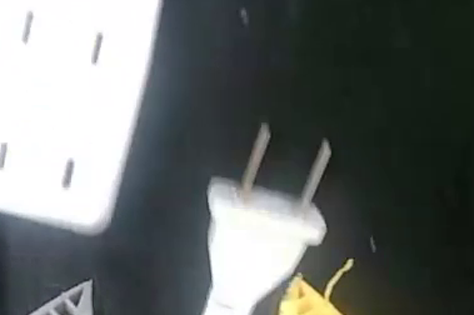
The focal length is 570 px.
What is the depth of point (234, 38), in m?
0.12
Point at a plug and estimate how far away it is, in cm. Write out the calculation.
Position in the image: (253, 241)
Endpoints: (208, 239), (306, 248)
Apparent size = sqrt((306 - 208)**2 + (248 - 239)**2) = 98 px
Real size ~ 2.1 cm
Distance from the camera = focal length * real size / apparent size = 570 * 2.1 / 98 = 12.2 cm
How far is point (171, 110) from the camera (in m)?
0.12
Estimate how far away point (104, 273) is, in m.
0.13
